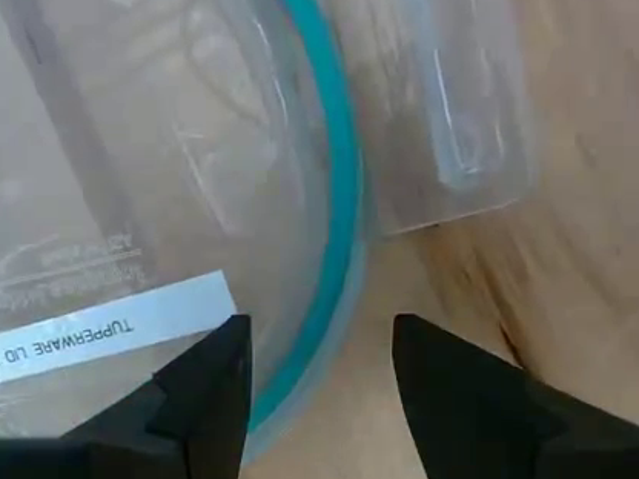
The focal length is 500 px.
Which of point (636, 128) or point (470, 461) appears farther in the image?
point (636, 128)

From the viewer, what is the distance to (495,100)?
10.7 cm

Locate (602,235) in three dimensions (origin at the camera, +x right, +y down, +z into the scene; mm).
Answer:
(59, -1, 107)

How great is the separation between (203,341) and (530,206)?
0.073 metres

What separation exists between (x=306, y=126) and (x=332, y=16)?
2.4 centimetres

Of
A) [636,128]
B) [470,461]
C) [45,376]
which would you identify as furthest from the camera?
[45,376]

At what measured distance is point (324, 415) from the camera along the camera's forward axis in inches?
4.71

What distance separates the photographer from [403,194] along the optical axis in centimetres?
11.1

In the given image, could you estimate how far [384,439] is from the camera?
0.389ft

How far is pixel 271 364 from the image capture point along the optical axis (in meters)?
0.119

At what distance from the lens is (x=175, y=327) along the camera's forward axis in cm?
12.1

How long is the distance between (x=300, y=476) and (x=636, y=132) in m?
0.107

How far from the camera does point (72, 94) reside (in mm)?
118

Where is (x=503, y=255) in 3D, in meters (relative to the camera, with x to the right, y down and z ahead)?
(0.039, 0.004, 0.110)

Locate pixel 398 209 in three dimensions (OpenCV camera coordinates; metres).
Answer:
(0.017, -0.007, 0.112)

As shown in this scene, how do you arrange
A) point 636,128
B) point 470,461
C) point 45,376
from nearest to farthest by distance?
point 470,461, point 636,128, point 45,376

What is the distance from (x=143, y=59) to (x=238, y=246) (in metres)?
0.049

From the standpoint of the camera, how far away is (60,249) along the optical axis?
12.3 centimetres

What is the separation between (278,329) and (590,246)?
7.0 cm

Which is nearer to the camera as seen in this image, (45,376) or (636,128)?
(636,128)

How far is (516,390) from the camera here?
0.072 m

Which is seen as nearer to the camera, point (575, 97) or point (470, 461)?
point (470, 461)
